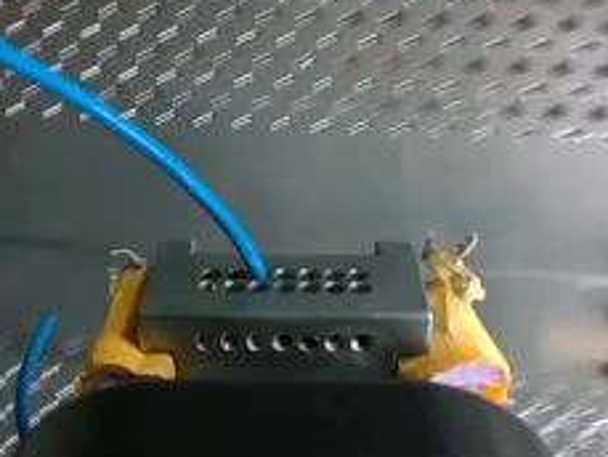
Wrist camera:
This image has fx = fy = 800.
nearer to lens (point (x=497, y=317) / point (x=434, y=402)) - point (x=434, y=402)
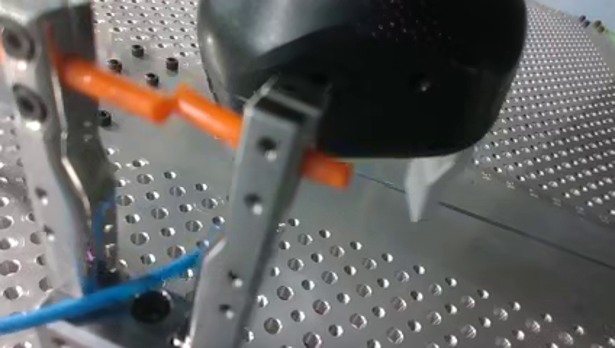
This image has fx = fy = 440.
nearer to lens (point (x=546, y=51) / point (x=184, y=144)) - point (x=184, y=144)
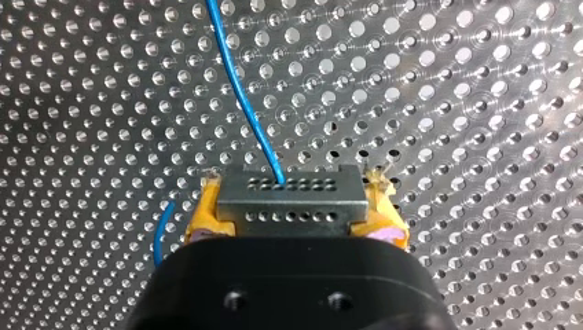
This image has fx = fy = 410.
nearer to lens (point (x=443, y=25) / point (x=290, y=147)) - point (x=443, y=25)
